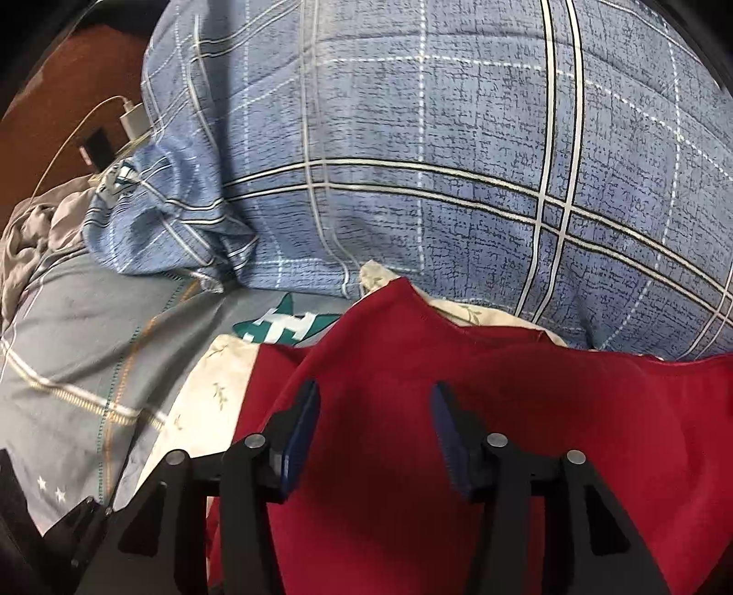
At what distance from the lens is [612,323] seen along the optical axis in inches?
5.99

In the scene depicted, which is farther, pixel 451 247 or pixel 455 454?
pixel 451 247

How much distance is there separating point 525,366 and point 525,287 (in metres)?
0.07

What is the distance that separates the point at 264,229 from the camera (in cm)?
27.6

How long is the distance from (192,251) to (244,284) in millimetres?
72

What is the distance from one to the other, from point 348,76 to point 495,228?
0.14 metres

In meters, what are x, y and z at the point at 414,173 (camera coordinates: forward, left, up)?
(0.164, -0.028, 0.089)

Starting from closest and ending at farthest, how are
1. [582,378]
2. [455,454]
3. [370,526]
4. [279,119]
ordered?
[455,454] → [370,526] → [582,378] → [279,119]

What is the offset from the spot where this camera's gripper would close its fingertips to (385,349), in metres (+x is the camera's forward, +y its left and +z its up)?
(0.039, -0.007, 0.015)

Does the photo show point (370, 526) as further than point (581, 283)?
No

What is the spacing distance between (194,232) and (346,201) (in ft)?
0.57

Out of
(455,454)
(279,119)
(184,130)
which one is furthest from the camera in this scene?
(184,130)

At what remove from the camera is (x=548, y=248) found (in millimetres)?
150

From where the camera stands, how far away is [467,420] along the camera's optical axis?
8.6 centimetres

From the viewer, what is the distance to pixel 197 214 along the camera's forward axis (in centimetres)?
23.9

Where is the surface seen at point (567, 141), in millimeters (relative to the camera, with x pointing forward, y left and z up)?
(107, -109, 96)

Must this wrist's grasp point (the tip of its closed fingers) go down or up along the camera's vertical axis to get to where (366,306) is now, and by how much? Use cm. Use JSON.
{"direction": "up", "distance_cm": 4.1}

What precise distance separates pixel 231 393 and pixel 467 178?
0.21m

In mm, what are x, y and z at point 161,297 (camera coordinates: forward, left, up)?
(237, 221, 16)

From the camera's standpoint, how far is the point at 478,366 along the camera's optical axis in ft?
0.48

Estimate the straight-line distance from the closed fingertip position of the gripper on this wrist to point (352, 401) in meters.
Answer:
0.02

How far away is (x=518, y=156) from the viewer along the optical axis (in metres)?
0.13

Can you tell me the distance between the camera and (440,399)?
10.2cm

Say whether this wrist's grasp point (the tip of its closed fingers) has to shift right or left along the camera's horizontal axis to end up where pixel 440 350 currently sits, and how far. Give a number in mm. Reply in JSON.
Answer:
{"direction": "right", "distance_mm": 40}

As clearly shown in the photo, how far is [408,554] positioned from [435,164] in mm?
211

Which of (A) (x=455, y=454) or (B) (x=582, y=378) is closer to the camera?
(A) (x=455, y=454)

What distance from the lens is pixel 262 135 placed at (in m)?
0.20
